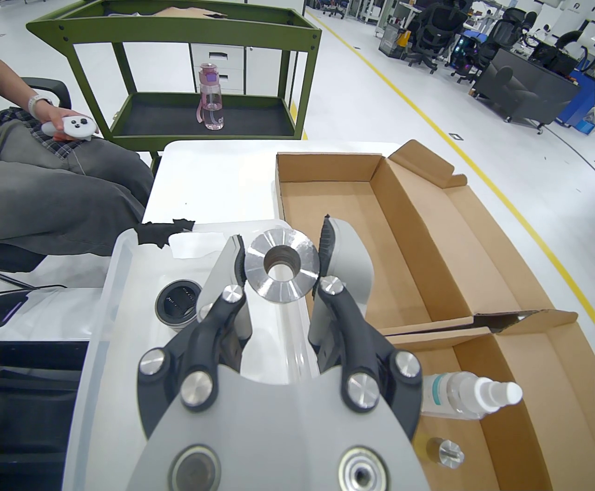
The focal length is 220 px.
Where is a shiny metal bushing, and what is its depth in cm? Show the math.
Pixel: (259, 255)
Edge pixels: (278, 303), (285, 228)
Size in the image = √((285 - 278)² + (303 - 228)²) = 75 px
Real size ≈ 3.9 cm
Depth = focal length · real size / size in the image = 220 · 3.9 / 75 = 11.4 cm
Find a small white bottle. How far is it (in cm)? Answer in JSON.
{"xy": [455, 394], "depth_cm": 18.1}
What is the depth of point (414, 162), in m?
0.449
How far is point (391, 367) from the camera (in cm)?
6.7
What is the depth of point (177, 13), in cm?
65.2
